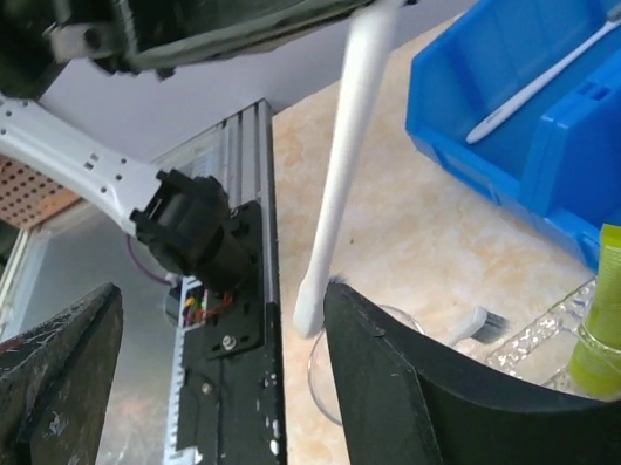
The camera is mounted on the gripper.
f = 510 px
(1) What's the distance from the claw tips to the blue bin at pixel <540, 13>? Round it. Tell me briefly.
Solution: About 45 centimeters.
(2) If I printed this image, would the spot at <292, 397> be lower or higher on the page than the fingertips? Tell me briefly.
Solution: In the image, the spot at <292, 397> appears lower than the fingertips.
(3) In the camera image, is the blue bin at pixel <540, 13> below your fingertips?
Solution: No.
